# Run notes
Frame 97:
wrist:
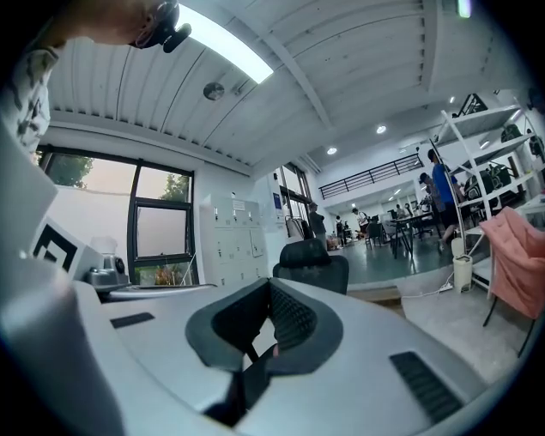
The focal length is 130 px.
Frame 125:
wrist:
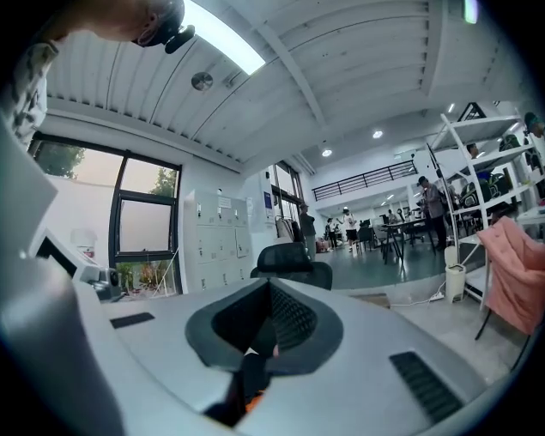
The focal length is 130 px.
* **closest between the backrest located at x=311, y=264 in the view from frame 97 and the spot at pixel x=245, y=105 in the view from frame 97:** the backrest located at x=311, y=264 in the view from frame 97
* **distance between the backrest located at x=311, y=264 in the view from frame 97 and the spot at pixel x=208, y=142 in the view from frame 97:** 7.8 feet
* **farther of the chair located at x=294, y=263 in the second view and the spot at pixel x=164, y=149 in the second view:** the spot at pixel x=164, y=149 in the second view
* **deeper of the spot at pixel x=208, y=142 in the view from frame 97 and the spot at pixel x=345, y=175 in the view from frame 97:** the spot at pixel x=345, y=175 in the view from frame 97
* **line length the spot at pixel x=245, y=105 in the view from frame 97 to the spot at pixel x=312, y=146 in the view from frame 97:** 4.2 feet
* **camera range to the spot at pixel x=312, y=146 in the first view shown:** 6.7 feet
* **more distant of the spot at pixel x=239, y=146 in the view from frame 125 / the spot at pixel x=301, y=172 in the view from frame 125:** the spot at pixel x=301, y=172 in the view from frame 125
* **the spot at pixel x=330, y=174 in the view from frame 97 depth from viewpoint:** 16.5 feet
